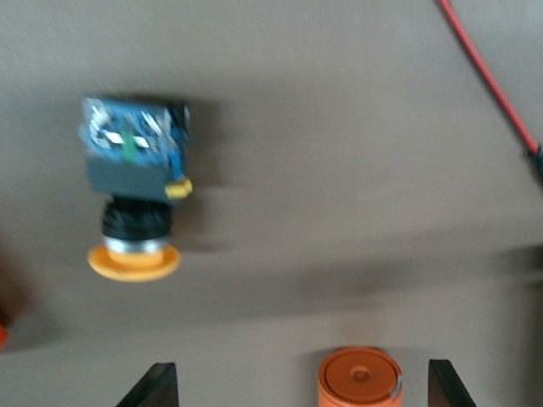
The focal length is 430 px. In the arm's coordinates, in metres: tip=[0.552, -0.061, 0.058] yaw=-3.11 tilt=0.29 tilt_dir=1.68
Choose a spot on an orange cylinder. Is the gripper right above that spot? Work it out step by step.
Orange cylinder: pixel (358, 377)
Going straight down, the gripper lands at: (309, 278)
Error right in the picture ~ 0.025 m
Error up in the picture ~ -0.048 m
Picture right, in the arm's axes = (cos(yaw), sin(yaw)) = (cos(-3.11), sin(-3.11)) = (-1.000, -0.032)
Picture up, in the arm's axes = (-sin(yaw), cos(yaw)) = (0.032, -1.000)
Move = error right * picture right + error up * picture up = 0.025 * (-1.000, -0.032) + (-0.048) * (0.032, -1.000) = (-0.027, 0.047) m
Target = tip + move = (0.552, -0.061) + (-0.027, 0.047) = (0.525, -0.014) m
Distance to move = sqrt((-0.027)**2 + 0.047**2) = 0.054 m
Lined up (within 0.02 m)? 0.054 >= 0.02, so no
